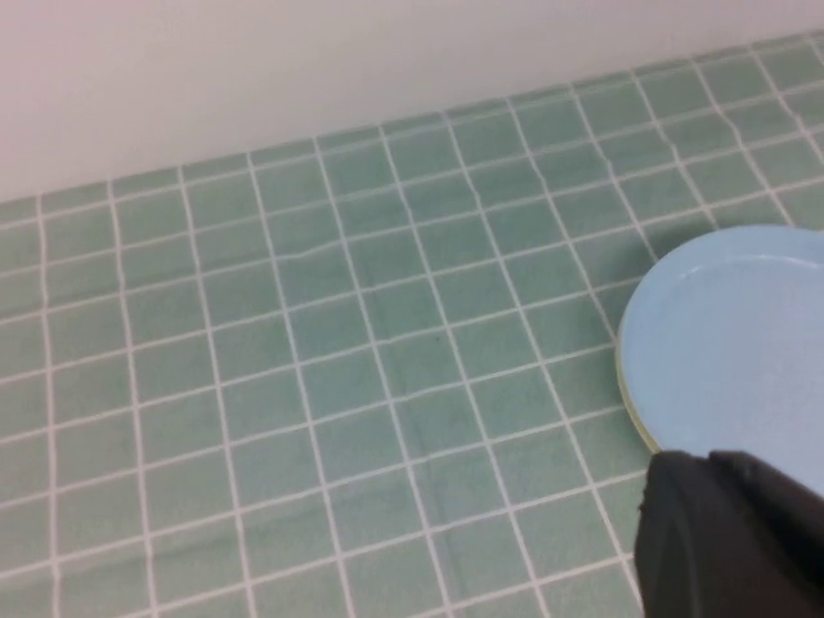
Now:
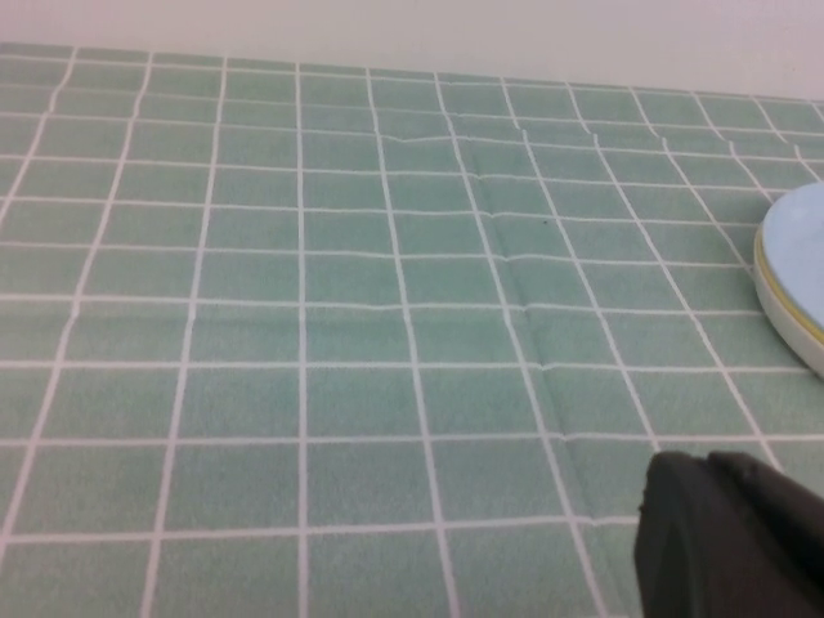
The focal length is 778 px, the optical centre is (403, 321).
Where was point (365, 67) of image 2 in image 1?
[245, 152]
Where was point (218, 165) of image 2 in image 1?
[134, 347]
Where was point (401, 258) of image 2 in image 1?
[313, 425]
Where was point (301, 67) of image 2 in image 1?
[184, 173]
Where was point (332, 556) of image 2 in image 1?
out of view
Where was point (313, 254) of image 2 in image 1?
[237, 444]
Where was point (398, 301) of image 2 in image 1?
[317, 483]
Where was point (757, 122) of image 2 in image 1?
[637, 115]
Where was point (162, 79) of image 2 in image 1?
[55, 233]
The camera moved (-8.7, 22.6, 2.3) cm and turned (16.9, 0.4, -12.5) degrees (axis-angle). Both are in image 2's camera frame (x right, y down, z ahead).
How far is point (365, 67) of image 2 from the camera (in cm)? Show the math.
In image 1: (245, 152)
Lens distortion: small
Corrected for the turn = (245, 152) rotated by (-16.9, -0.4, 12.5) degrees = (258, 352)
Parallax in y = 352 − 67 = 285 px
Pixels from centre = 352 − 321 = 31 px
Depth = (focal length × move down − pixels from centre × move ahead) ÷ parallax = (778 × 22.6 − 31 × 2.3) ÷ 285 = (17582.8 − 71.3) ÷ 285 = 17511.5 ÷ 285 = 61.4 cm
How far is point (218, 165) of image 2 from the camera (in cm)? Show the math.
In image 1: (134, 347)
Lens distortion: small
Corrected for the turn = (134, 347) rotated by (-16.9, -0.4, 12.5) degrees = (91, 520)
Parallax in y = 520 − 165 = 355 px
Pixels from centre = 520 − 321 = 199 px
Depth = (focal length × move down − pixels from centre × move ahead) ÷ parallax = (778 × 22.6 − 199 × 2.3) ÷ 355 = (17582.8 − 457.7) ÷ 355 = 17125.1 ÷ 355 = 48.2 cm
